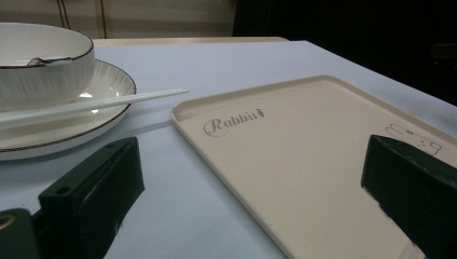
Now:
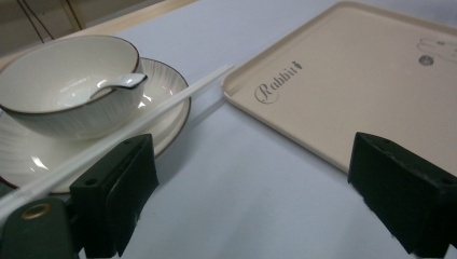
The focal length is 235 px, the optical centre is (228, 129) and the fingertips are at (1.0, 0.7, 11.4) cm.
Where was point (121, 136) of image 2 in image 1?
[37, 116]
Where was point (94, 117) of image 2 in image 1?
[7, 85]
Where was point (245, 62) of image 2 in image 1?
[208, 95]
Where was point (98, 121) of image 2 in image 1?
[12, 91]
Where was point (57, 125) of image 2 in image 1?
out of view
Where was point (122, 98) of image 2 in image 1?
[48, 77]
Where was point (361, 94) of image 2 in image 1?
[312, 154]
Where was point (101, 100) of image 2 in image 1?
[19, 70]
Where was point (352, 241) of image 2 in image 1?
out of view
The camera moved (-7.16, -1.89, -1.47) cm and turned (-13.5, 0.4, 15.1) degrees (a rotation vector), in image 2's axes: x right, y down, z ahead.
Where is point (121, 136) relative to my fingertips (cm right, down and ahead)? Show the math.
Match in image 1: (37, 116)
Lens distortion: small
With the camera's turn undone = (37, 116) rotated by (13.5, -0.4, -15.1) degrees = (27, 112)
Shift in x = 27 − 121 = -94 px
Pixels from centre = 27 − 228 = -201 px
Depth = (focal length × move right − pixels from centre × move ahead) ÷ shift = (235 × (-7.16) − (-201) × (-1.47)) ÷ (-94) = (-1682.6 − 295.47) ÷ (-94) = -1978.07 ÷ (-94) = 21.0 cm
Right of the camera = (x − centre x) × depth ÷ focal length = (121 − 228) × 21.0 ÷ 235 = -9.6 cm
Down from the camera = (y − centre y) × depth ÷ focal length = (136 − 129) × 21.0 ÷ 235 = 0.6 cm
Offset = (right, down, depth) − fingertips = (-9.6, 0.6, 21.0) − (1.0, 0.7, 11.4) = (-10.6, -0.1, 9.6) cm
Between the fingers? no
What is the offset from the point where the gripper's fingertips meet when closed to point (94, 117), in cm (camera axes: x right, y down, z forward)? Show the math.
Match in image 1: (7, 85)
Lens distortion: small
With the camera's turn undone = (7, 85) rotated by (13.5, -0.4, -15.1) degrees = (-17, 89)
Shift in x = -17 − 94 = -111 px
Pixels from centre = -17 − 228 = -245 px
Depth = (focal length × move right − pixels from centre × move ahead) ÷ shift = (235 × (-7.16) − (-245) × (-1.47)) ÷ (-111) = (-1682.6 − 360.15) ÷ (-111) = -2042.75 ÷ (-111) = 18.4 cm
Right of the camera = (x − centre x) × depth ÷ focal length = (94 − 228) × 18.4 ÷ 235 = -10.5 cm
Down from the camera = (y − centre y) × depth ÷ focal length = (117 − 129) × 18.4 ÷ 235 = -0.9 cm
Offset = (right, down, depth) − fingertips = (-10.5, -0.9, 18.4) − (1.0, 0.7, 11.4) = (-11.5, -1.6, 7.0) cm
Between the fingers? no
